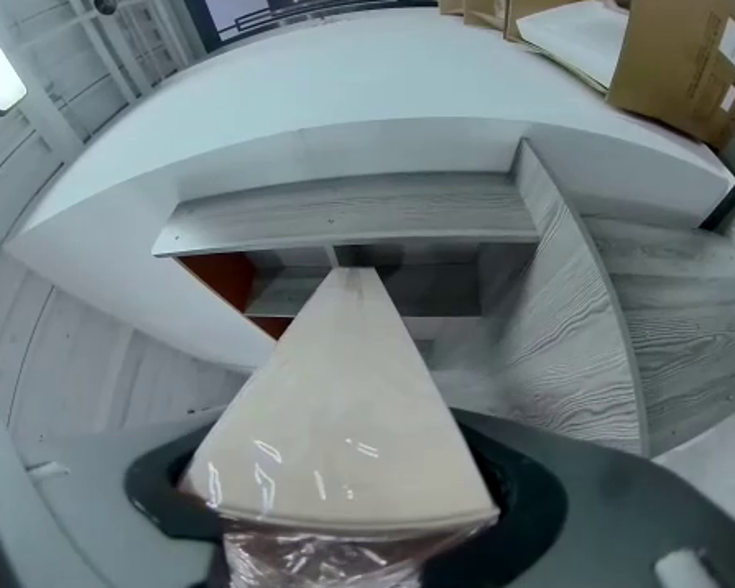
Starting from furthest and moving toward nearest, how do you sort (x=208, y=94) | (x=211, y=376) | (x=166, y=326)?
1. (x=211, y=376)
2. (x=166, y=326)
3. (x=208, y=94)

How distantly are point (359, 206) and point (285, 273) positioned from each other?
13.27 inches

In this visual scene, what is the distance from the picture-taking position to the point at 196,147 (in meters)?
0.326

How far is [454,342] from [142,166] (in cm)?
87.8

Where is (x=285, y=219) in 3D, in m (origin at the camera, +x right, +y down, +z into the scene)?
(-0.116, -0.107, 0.334)

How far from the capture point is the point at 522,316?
1.099 feet

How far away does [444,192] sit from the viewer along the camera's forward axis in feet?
1.079

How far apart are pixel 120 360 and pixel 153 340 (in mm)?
510

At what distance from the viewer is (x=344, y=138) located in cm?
31.0

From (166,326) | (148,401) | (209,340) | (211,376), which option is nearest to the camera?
(166,326)

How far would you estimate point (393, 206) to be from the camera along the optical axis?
12.81 inches

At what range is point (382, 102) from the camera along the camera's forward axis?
1.011 ft

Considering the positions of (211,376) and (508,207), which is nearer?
(508,207)

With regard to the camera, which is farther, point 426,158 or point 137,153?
point 137,153

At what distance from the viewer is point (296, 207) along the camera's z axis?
1.124ft

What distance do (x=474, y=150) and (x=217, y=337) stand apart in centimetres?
148.7

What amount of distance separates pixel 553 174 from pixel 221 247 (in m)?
0.453

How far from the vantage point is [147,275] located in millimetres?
660

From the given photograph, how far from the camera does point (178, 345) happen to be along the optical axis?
1717 mm

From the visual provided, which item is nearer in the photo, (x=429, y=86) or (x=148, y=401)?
(x=429, y=86)

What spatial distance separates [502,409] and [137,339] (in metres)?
2.366

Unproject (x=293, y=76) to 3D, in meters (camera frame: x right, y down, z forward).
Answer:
(-0.156, -0.488, 0.432)

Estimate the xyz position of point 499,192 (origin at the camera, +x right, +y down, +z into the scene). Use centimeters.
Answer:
(18.9, -14.2, 32.2)
